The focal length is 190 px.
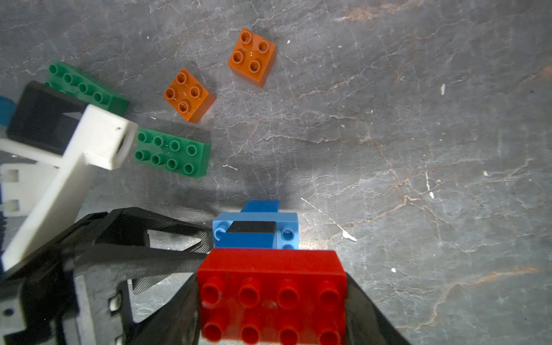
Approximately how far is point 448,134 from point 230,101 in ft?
0.672

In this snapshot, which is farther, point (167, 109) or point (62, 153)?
point (167, 109)

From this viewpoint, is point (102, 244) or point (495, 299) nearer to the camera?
point (102, 244)

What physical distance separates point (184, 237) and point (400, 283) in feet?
0.746

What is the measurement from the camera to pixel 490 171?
0.176 m

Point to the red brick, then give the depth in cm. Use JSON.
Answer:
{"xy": [269, 263], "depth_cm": 8.6}

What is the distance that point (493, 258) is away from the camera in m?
0.185

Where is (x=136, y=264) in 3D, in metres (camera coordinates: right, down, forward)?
(-0.072, 0.046, 0.104)

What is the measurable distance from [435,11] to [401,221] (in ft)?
0.580

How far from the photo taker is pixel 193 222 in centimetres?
20.6

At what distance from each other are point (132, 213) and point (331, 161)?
0.181m

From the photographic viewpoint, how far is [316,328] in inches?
3.12

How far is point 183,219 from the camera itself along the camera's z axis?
20.7 centimetres

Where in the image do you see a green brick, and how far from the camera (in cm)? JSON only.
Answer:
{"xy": [173, 153], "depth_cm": 18.0}

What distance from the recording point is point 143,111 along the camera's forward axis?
19.7 cm

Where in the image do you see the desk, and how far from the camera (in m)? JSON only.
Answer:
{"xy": [417, 149], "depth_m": 0.180}

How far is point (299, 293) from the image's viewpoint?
0.261ft

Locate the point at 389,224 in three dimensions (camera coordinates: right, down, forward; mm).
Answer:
(117, 49, 189)

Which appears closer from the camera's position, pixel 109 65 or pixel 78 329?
pixel 78 329

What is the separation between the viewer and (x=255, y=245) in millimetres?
110
